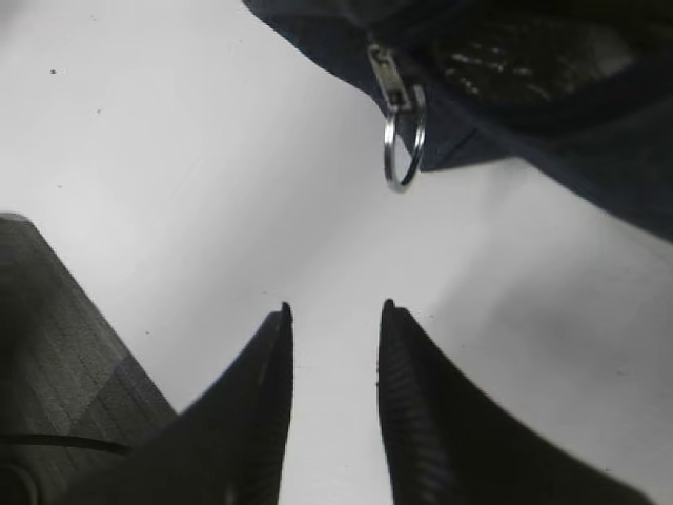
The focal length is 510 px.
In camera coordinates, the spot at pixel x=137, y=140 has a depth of 29.0 centimeters.
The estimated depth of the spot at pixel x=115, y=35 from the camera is 32.1 centimeters.
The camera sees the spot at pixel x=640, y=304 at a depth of 19.2 centimeters.
